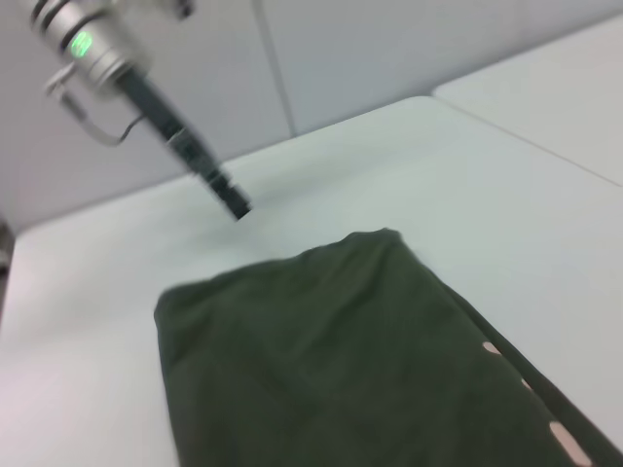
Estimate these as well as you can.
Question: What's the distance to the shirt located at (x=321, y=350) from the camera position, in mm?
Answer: ~460 mm

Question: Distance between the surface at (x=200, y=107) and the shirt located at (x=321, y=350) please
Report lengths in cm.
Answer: ~47.9 cm

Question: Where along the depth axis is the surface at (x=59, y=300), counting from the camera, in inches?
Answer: ~25.0 in

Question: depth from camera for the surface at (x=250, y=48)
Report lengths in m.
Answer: ~0.808 m

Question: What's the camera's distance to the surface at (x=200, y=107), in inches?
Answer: ~32.3 in

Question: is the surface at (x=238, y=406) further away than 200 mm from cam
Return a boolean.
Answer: true

